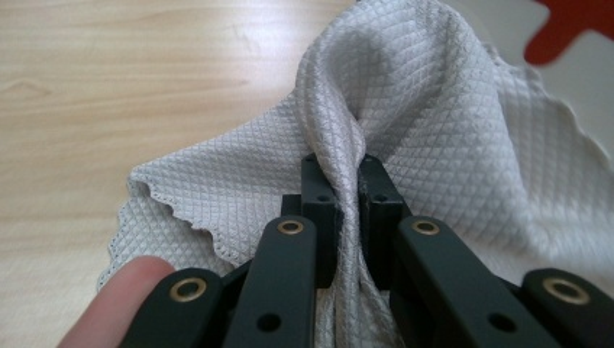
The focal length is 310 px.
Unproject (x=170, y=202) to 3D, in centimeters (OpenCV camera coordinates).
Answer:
(-4.4, 0.9, 10.1)

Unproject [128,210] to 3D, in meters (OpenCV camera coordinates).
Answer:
(-0.059, 0.012, 0.103)

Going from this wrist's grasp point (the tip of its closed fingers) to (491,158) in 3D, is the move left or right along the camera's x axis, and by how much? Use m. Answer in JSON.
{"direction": "right", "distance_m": 0.044}

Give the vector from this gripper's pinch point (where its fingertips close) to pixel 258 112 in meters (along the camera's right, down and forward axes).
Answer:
(-0.035, -0.038, 0.047)

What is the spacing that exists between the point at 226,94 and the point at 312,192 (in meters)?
0.100

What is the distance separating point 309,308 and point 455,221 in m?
0.064

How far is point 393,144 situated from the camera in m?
0.107

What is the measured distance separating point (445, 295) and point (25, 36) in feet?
0.706

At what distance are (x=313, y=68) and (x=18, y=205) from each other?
11.9 centimetres

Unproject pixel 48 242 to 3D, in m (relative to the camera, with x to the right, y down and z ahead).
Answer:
(-0.091, 0.025, 0.111)

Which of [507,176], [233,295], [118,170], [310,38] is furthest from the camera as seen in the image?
[310,38]

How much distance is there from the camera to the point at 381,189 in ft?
0.274

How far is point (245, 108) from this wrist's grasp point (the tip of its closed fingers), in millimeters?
74

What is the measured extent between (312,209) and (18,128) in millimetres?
137

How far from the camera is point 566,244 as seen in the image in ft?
0.321

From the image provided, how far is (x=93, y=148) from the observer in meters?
0.133

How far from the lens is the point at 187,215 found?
0.100 meters

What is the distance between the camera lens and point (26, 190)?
4.67 inches

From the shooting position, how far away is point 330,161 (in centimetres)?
8.9

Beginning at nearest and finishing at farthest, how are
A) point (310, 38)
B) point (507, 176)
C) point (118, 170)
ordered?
point (507, 176) < point (118, 170) < point (310, 38)

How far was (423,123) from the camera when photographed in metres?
0.101

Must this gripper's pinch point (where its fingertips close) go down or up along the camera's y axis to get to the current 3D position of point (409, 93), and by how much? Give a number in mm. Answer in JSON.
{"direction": "up", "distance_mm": 32}

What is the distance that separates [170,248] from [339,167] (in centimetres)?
5.8

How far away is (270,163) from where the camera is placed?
0.341ft

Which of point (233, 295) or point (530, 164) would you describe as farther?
point (530, 164)

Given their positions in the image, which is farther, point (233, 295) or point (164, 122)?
point (164, 122)
